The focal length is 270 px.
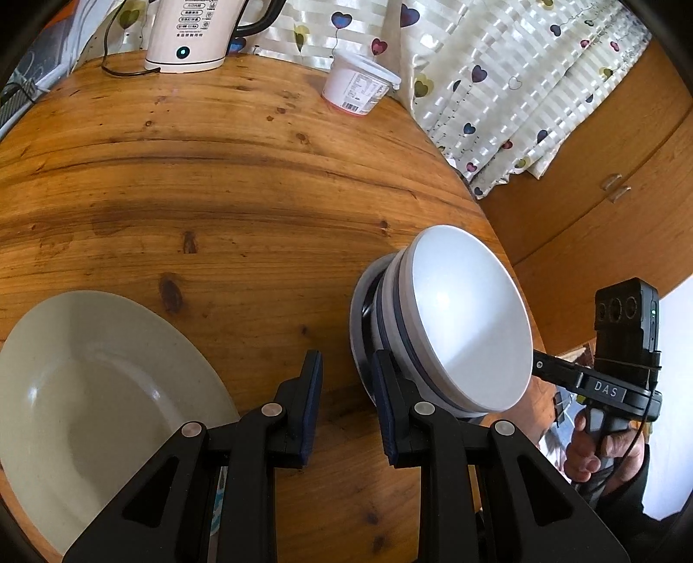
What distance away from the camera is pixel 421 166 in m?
0.371

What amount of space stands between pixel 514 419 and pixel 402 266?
23.7 cm

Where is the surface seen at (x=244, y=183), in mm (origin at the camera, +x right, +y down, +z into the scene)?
(-82, -87, 194)

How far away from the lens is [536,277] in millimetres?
825

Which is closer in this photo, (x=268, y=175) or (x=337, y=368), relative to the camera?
(x=337, y=368)

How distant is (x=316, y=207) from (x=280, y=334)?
11.6 centimetres

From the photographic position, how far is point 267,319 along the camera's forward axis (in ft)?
0.512

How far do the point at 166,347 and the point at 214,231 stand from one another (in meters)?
0.096

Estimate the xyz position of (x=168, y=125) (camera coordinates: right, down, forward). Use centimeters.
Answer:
(-17.6, -16.4, 18.4)

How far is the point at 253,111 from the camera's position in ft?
0.822

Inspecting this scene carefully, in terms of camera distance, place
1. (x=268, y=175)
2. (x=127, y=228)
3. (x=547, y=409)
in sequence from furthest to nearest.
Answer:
(x=547, y=409), (x=268, y=175), (x=127, y=228)

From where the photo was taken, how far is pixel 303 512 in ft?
0.359

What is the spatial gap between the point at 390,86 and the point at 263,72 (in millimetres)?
215

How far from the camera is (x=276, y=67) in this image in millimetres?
362

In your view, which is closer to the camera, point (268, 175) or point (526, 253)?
point (268, 175)

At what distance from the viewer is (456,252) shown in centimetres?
15.3

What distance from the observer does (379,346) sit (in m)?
0.125
